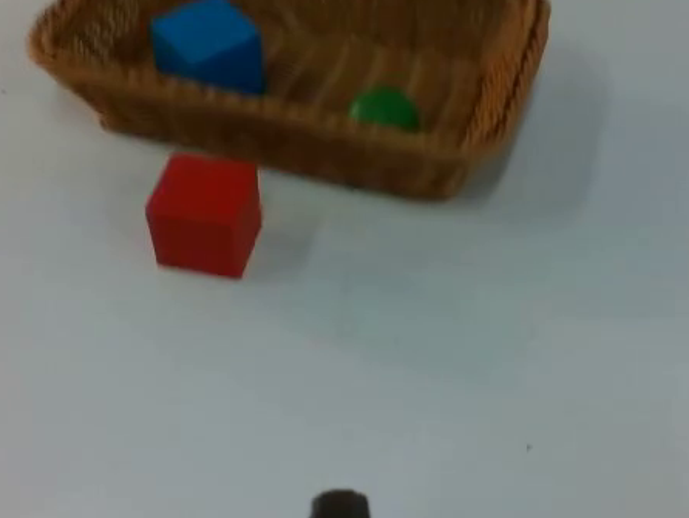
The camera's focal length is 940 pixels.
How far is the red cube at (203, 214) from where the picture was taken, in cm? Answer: 50 centimeters.
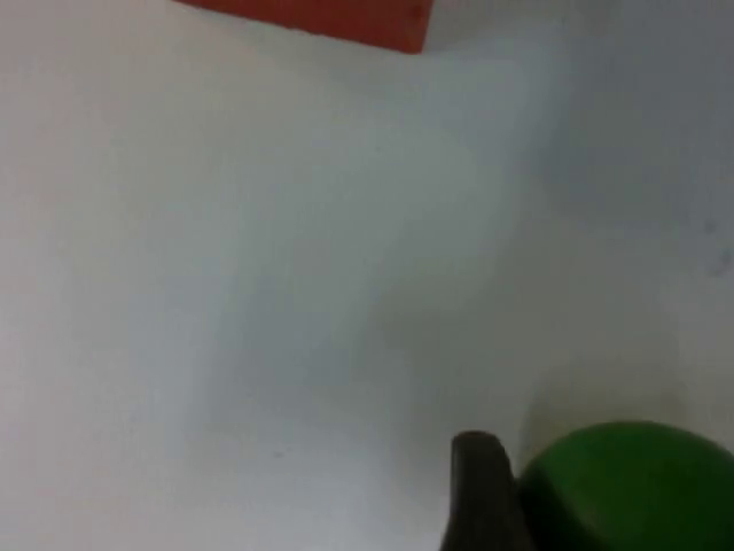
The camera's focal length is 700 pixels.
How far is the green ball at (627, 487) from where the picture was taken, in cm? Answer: 10 centimeters.
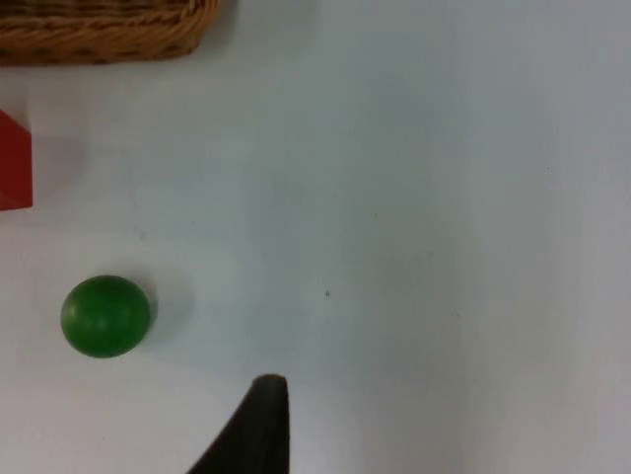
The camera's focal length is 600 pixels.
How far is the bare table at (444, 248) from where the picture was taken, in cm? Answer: 36 centimeters.
